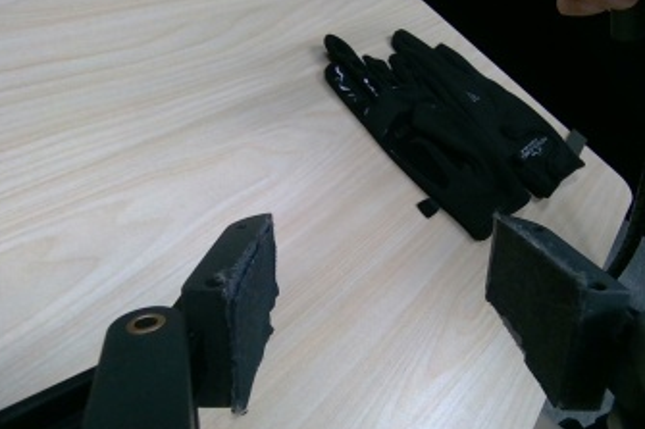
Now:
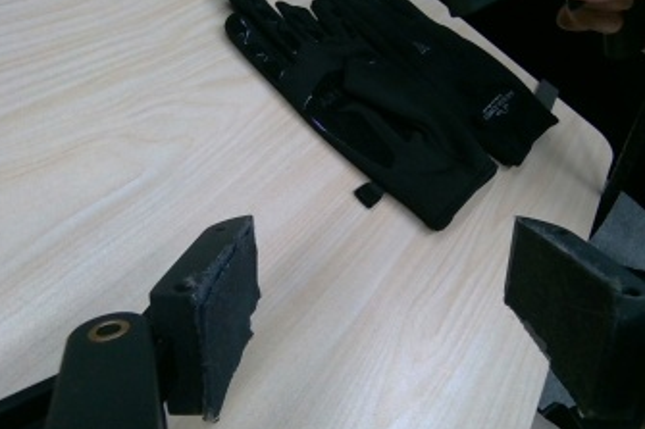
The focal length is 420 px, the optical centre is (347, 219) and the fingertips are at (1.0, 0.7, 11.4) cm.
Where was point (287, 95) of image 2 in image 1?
[369, 127]
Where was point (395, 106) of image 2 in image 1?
[451, 142]
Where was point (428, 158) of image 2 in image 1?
[475, 184]
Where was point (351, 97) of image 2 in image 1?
[417, 132]
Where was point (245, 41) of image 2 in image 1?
[340, 84]
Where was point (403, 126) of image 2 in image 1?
[456, 157]
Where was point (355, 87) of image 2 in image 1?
[420, 125]
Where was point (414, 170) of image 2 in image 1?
[464, 192]
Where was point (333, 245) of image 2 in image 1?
[398, 245]
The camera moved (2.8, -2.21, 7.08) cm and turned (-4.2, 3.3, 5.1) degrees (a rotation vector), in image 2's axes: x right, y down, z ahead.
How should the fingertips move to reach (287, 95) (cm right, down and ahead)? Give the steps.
Same point in image 1: (369, 127)
Lens distortion: small
With the camera's turn undone = (369, 127) rotated by (4.2, -3.3, -5.1) degrees = (335, 94)
Disparity in x = 335 - 287 = 48 px
Pixels from centre = 335 - 347 = -12 px
Depth = (focal length * move right - pixels from centre * move ahead) / disparity = (420 * 2.8 - (-12) * 7.08) / 48 = (1176 - (-84.96)) / 48 = 1260.96 / 48 = 26.3 cm
Right of the camera = (x - centre x) * depth / focal length = (287 - 347) * 26.3 / 420 = -3.8 cm
Down from the camera = (y - centre y) * depth / focal length = (95 - 219) * 26.3 / 420 = -7.8 cm
Offset = (right, down, depth) - fingertips = (-3.8, -7.8, 26.3) - (1.0, 0.7, 11.4) = (-4.8, -8.5, 14.9) cm
Between the fingers? no
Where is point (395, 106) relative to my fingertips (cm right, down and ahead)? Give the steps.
Same point in image 1: (451, 142)
Lens distortion: small
With the camera's turn undone = (451, 142) rotated by (4.2, -3.3, -5.1) degrees = (419, 103)
Disparity in x = 419 - 395 = 24 px
Pixels from centre = 419 - 347 = 72 px
Depth = (focal length * move right - pixels from centre * move ahead) / disparity = (420 * 2.8 - 72 * 7.08) / 24 = (1176 - 509.76) / 24 = 666.24 / 24 = 27.8 cm
Right of the camera = (x - centre x) * depth / focal length = (395 - 347) * 27.8 / 420 = 3.2 cm
Down from the camera = (y - centre y) * depth / focal length = (106 - 219) * 27.8 / 420 = -7.5 cm
Offset = (right, down, depth) - fingertips = (3.2, -7.5, 27.8) - (1.0, 0.7, 11.4) = (2.2, -8.2, 16.4) cm
Between the fingers? no
